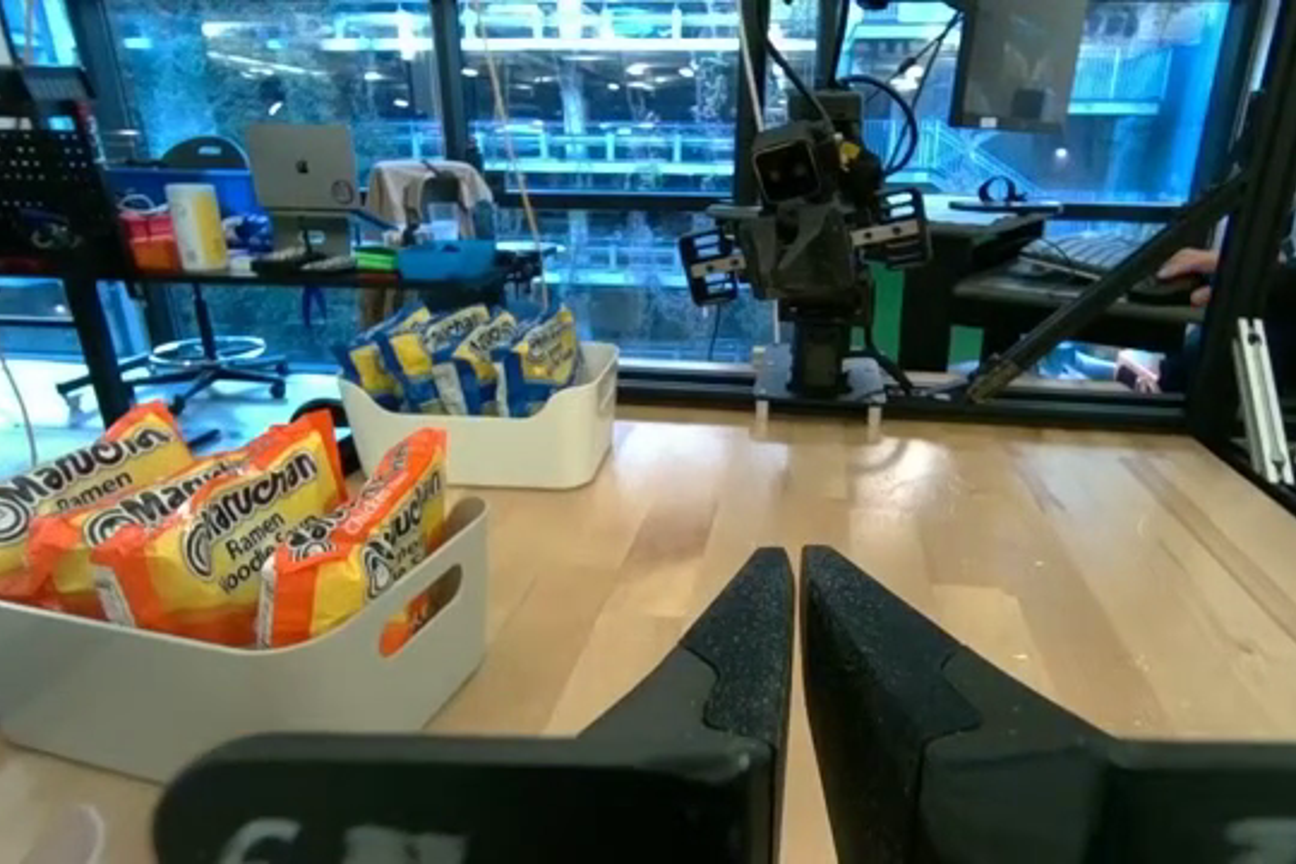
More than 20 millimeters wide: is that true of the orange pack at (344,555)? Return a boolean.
true
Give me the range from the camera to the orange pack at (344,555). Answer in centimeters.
~27.5 centimeters
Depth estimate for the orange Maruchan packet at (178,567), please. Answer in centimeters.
~27.3 centimeters
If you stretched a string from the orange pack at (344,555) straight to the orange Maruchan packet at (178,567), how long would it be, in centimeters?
~5.8 centimeters
